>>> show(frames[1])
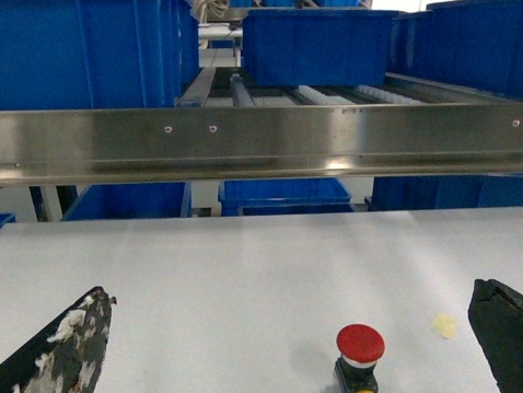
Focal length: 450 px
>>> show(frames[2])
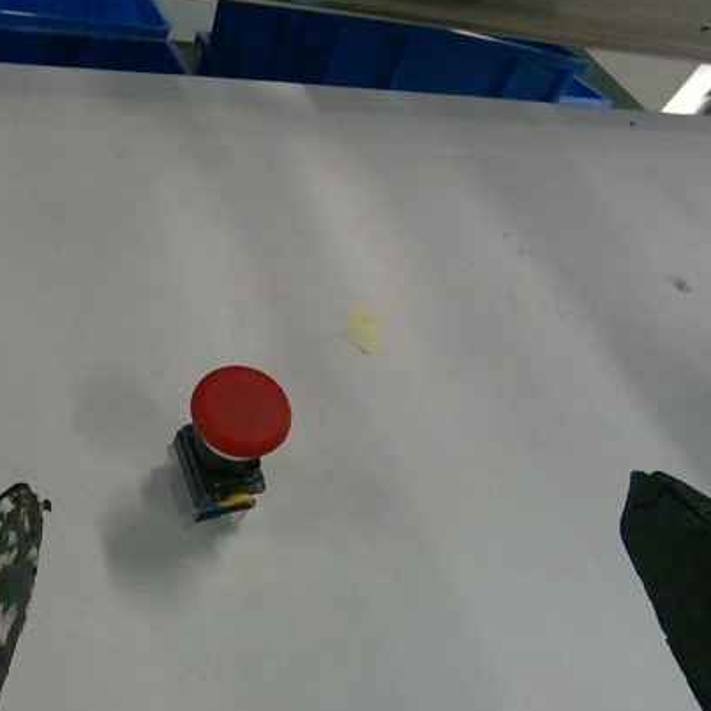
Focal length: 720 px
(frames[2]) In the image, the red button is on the left.
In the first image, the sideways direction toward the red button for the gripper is right.
